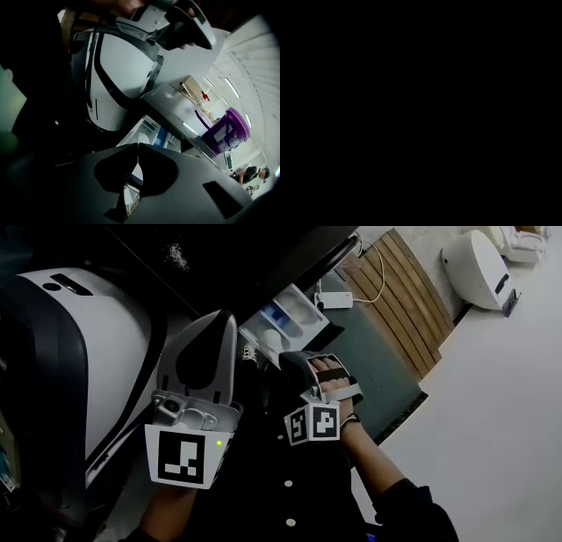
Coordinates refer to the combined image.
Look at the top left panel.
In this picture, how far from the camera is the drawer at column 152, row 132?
It's roughly 20.0 cm from the lens.

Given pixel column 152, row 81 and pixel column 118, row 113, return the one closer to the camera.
It's pixel column 118, row 113.

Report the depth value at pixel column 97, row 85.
Approximately 37.1 cm.

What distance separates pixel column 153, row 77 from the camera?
Somewhere near 103.3 cm.

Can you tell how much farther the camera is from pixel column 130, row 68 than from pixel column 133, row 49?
Around 6.7 cm deeper.

